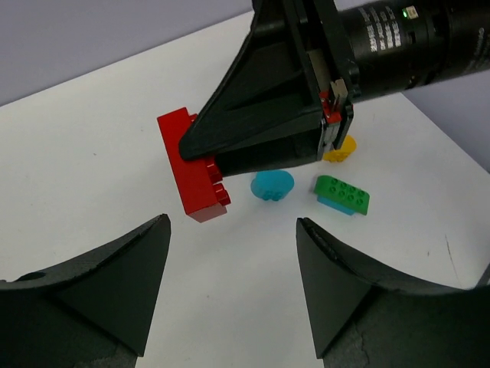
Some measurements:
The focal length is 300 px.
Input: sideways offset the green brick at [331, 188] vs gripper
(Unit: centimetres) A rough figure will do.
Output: 14 cm to the right.
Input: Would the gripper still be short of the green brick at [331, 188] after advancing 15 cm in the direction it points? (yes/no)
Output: Yes.
